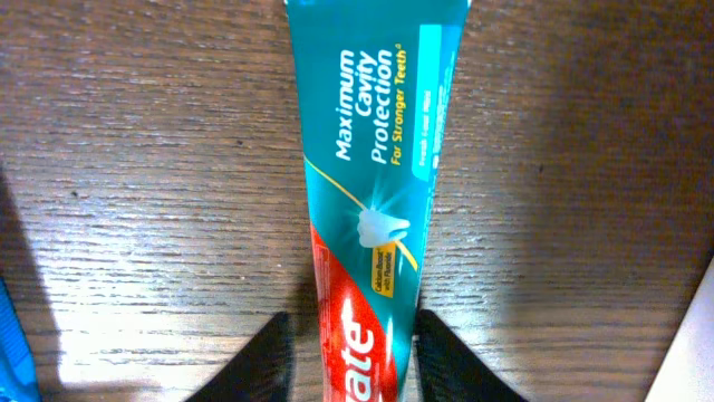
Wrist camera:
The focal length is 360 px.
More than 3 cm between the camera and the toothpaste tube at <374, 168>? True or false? true
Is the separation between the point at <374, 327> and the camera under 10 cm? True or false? true
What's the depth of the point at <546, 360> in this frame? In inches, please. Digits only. 4.2
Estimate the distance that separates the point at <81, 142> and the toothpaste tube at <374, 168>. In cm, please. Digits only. 6.6
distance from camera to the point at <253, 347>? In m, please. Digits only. 0.073
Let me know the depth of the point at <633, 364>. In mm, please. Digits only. 108
